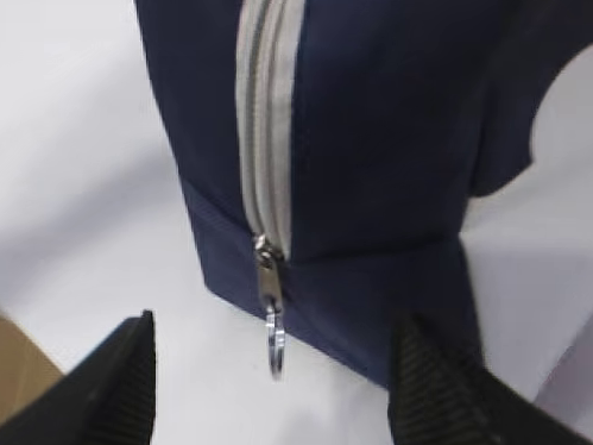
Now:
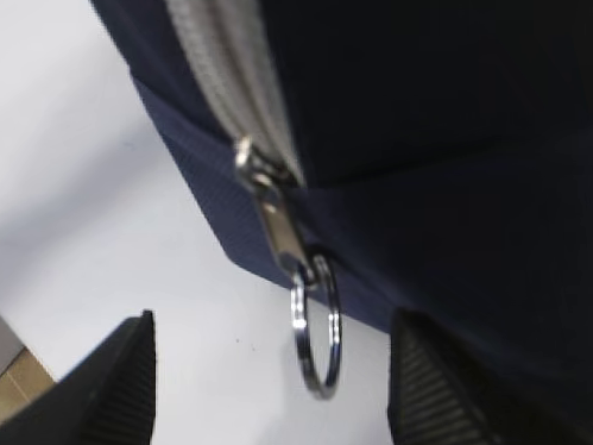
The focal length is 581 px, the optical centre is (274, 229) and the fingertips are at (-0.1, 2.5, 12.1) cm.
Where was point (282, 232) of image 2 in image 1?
[268, 282]
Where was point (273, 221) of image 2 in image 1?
[265, 276]
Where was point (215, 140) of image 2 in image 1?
[239, 229]
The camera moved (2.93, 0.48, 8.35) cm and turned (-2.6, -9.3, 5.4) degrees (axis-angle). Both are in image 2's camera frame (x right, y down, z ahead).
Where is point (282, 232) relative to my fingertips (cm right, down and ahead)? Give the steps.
Match in image 1: (268, 282)
Lens distortion: small
Corrected for the turn = (268, 282) rotated by (2.6, 9.3, -5.4) degrees = (367, 252)
Shift in x = 367 − 282 = 85 px
Pixels from centre = 367 − 274 = 93 px
Depth = (focal length × move right − pixels from centre × move ahead) / shift = (581 × 2.93 − 93 × 8.35) / 85 = (1702.33 − 776.55) / 85 = 925.78 / 85 = 10.9 cm
Right of the camera = (x − centre x) × depth / focal length = (282 − 274) × 10.9 / 581 = 0.2 cm
Down from the camera = (y − centre y) × depth / focal length = (232 − 229) × 10.9 / 581 = 0.1 cm
Offset = (right, down, depth) − fingertips = (0.2, 0.1, 10.9) − (-0.1, 2.5, 12.1) = (0.3, -2.4, -1.2) cm
If I closed now, would that point be between the fingertips? no
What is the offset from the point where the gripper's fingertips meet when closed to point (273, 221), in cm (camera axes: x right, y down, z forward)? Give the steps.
Match in image 1: (265, 276)
Lens distortion: small
Corrected for the turn = (265, 276) rotated by (2.6, 9.3, -5.4) degrees = (363, 246)
Shift in x = 363 − 273 = 90 px
Pixels from centre = 363 − 274 = 89 px
Depth = (focal length × move right − pixels from centre × move ahead) / shift = (581 × 2.93 − 89 × 8.35) / 90 = (1702.33 − 743.15) / 90 = 959.18 / 90 = 10.7 cm
Right of the camera = (x − centre x) × depth / focal length = (273 − 274) × 10.7 / 581 = 0.0 cm
Down from the camera = (y − centre y) × depth / focal length = (221 − 229) × 10.7 / 581 = -0.1 cm
Offset = (right, down, depth) − fingertips = (0.0, -0.1, 10.7) − (-0.1, 2.5, 12.1) = (0.1, -2.6, -1.4) cm
If I closed now, would that point be between the fingertips? no
